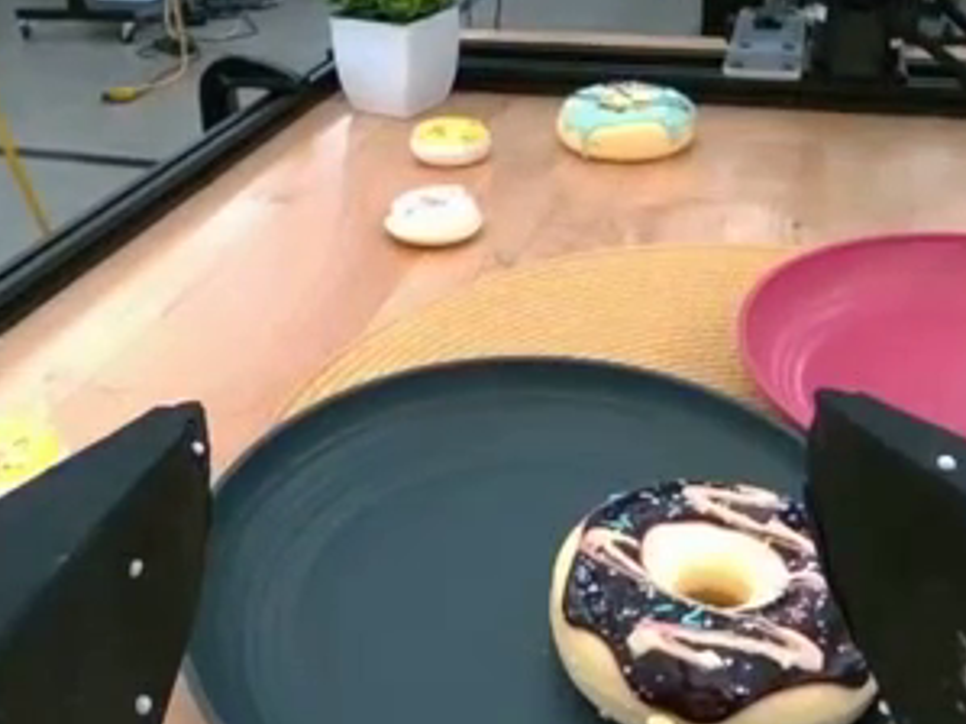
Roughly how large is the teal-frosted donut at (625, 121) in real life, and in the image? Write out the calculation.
Physical size ≈ 8.2 cm
Opposite edges: (557, 122), (696, 122)
Size in pixels = 696 − 557 = 139 px
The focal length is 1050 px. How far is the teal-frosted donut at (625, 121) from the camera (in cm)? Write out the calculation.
Depth = focal length × physical size / size in pixels = 1050 × 8.2 / 139 = 61.9 cm
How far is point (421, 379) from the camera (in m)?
0.369
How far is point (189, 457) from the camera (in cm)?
9.5
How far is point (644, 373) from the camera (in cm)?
36.2
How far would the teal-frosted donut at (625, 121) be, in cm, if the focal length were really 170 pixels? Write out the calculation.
Depth = focal length × physical size / size in pixels = 170 × 8.2 / 139 = 10.0 cm
